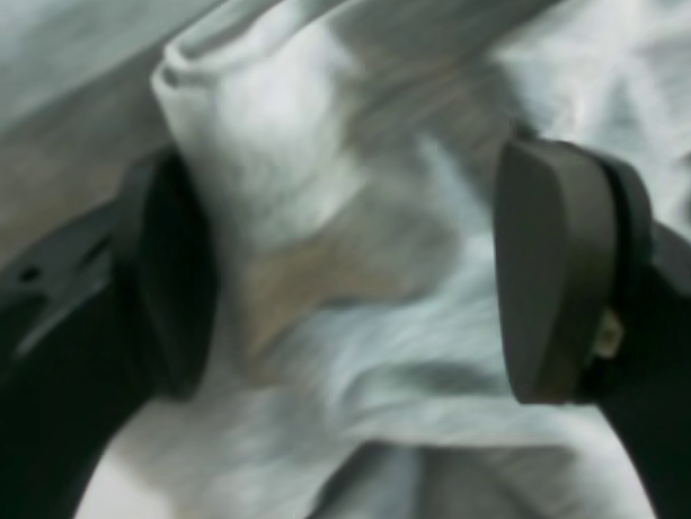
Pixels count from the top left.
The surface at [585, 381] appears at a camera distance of 8.8 cm.
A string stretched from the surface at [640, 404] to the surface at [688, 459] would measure 0.9 cm.
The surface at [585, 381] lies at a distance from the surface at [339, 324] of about 4.3 cm.
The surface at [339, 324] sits 11.0 cm from the camera.
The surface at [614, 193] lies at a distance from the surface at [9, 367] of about 7.7 cm.
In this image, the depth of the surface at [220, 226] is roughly 10.3 cm.
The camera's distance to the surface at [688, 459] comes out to 7.4 cm.
